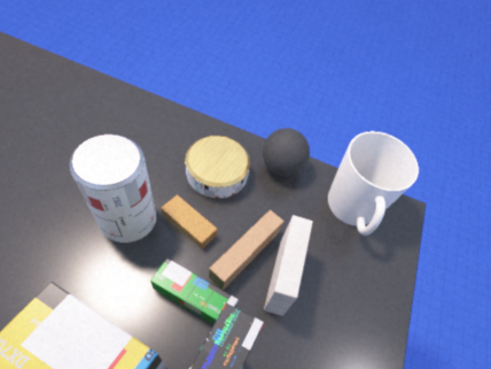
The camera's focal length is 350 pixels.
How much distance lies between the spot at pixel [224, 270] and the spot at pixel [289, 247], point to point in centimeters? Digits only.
7.9
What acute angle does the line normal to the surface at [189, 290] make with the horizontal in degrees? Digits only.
90
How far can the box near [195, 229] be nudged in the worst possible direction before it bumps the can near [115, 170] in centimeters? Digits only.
0.7
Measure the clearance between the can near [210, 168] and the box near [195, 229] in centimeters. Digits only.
2.7
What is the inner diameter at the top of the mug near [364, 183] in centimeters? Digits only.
8.6
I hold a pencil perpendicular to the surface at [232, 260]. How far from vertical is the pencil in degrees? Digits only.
0
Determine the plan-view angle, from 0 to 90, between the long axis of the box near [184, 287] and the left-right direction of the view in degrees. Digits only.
30
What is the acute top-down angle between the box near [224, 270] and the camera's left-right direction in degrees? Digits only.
48
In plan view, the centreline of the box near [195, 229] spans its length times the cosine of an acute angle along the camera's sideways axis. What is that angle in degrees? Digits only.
41
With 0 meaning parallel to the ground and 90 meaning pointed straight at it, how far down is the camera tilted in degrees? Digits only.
55
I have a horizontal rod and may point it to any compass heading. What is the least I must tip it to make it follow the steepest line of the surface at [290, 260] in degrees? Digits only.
0
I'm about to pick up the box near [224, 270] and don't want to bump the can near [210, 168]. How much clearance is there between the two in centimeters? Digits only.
5.6
